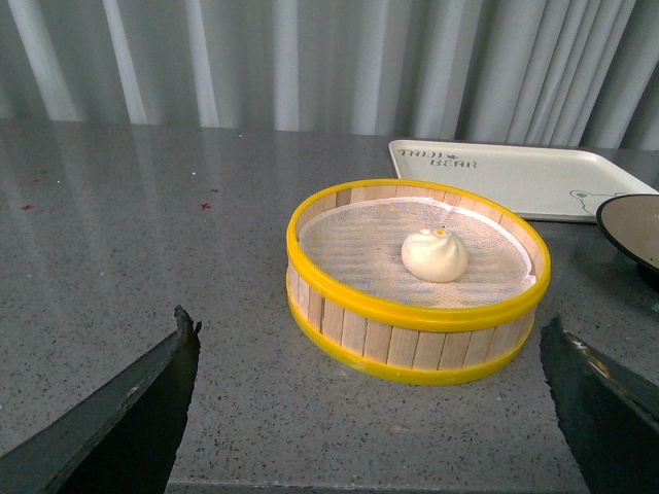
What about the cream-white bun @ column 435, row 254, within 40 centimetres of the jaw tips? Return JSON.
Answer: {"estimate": true}
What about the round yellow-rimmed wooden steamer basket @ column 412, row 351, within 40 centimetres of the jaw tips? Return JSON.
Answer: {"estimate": true}
